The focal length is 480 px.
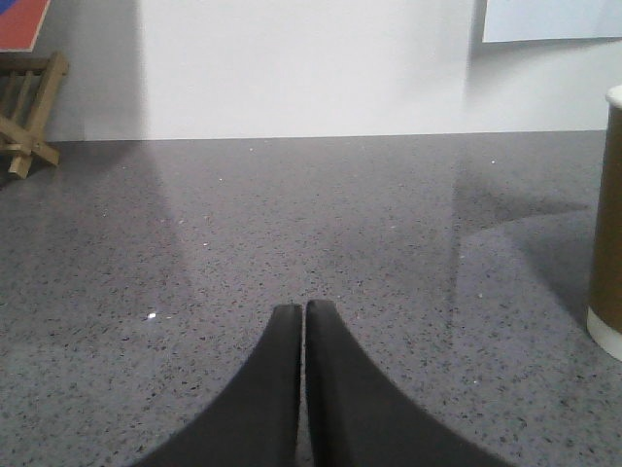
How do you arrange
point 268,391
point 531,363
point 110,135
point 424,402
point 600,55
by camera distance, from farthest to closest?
point 110,135 > point 600,55 > point 531,363 > point 424,402 > point 268,391

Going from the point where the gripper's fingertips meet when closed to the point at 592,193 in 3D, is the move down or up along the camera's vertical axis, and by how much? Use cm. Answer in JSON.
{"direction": "up", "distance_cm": 4.8}

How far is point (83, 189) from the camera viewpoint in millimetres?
516

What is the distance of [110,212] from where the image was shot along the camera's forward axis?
45.4 cm

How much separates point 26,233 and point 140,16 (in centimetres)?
32.8

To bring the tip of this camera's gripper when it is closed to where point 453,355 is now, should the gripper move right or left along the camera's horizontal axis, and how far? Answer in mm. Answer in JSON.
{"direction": "right", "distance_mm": 81}

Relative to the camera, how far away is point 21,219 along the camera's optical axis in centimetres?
45.1

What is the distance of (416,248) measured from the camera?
0.367m

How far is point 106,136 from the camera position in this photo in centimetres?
68.5

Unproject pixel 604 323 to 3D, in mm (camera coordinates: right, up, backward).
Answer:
(159, -58, -255)

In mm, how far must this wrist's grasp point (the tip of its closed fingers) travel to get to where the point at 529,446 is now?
148

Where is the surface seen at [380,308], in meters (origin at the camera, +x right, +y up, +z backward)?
(0.049, -0.060, -0.299)

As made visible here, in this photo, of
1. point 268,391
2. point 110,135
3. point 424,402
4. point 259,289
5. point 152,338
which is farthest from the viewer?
point 110,135

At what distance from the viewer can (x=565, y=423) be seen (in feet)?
0.712

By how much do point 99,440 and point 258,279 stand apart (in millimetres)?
142

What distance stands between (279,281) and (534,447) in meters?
0.177

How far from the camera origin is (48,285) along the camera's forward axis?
34.2 cm

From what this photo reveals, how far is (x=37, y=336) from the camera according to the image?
0.290 metres

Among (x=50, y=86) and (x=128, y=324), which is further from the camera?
(x=50, y=86)

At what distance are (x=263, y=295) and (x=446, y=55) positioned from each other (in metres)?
0.435

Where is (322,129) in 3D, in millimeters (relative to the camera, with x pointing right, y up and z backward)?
(28, 113, -657)

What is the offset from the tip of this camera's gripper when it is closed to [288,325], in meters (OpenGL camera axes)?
(-0.003, 0.006, 0.019)

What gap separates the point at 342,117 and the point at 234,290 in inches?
15.13

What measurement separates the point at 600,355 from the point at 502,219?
0.552 ft

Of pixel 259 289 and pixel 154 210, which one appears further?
pixel 154 210

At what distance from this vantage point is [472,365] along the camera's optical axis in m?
0.253
